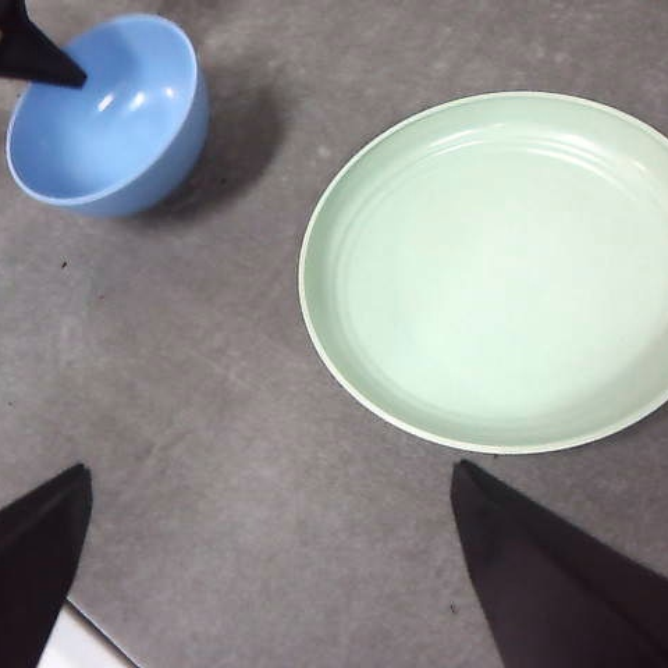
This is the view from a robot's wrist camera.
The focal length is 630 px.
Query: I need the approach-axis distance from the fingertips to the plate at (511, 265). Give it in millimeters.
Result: Close to 215 mm.
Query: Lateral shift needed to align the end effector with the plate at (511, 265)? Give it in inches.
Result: Should be 4.9 in right.
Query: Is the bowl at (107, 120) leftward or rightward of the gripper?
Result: From what I can see, left.
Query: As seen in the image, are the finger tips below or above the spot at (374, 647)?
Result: In the image, the finger tips are above the spot at (374, 647).
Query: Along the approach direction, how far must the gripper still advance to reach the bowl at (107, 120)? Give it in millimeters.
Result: About 358 mm.
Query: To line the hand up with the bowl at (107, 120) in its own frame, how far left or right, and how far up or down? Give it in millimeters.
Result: Move 114 mm left and 51 mm up.
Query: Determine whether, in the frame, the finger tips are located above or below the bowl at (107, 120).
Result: The finger tips appear below the bowl at (107, 120) in the frame.
